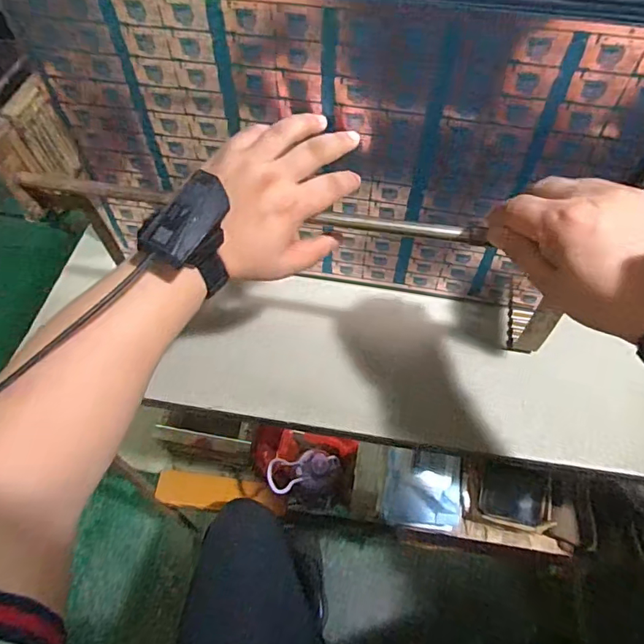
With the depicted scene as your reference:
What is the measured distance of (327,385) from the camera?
0.530m

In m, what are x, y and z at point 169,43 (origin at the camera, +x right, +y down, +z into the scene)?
(-0.121, -0.221, 0.382)

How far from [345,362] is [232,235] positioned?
230 mm

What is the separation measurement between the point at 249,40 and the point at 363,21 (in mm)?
89

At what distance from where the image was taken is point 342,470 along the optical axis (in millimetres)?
835

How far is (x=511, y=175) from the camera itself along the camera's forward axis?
41.6cm

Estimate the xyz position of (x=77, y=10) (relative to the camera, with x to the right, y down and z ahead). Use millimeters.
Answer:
(-190, -242, 374)

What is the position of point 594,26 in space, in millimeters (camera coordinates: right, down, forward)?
(176, -191, 312)

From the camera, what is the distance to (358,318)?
0.564 metres

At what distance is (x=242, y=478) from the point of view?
3.235 feet

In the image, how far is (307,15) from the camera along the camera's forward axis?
0.345 meters

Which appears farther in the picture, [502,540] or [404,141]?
[502,540]

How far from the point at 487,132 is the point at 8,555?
1.419 feet

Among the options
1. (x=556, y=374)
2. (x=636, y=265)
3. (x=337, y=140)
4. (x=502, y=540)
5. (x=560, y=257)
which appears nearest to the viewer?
(x=636, y=265)

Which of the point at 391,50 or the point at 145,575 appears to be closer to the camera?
the point at 391,50

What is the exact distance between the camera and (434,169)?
426 mm

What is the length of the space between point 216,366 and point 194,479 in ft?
1.809

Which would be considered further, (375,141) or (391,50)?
(375,141)

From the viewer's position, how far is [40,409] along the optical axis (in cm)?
27.5

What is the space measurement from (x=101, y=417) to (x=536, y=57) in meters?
0.381

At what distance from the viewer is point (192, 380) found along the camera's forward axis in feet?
1.663

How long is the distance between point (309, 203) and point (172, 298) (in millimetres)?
127

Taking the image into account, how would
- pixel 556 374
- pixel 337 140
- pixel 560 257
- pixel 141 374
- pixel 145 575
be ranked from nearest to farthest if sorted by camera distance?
pixel 560 257 < pixel 141 374 < pixel 337 140 < pixel 556 374 < pixel 145 575
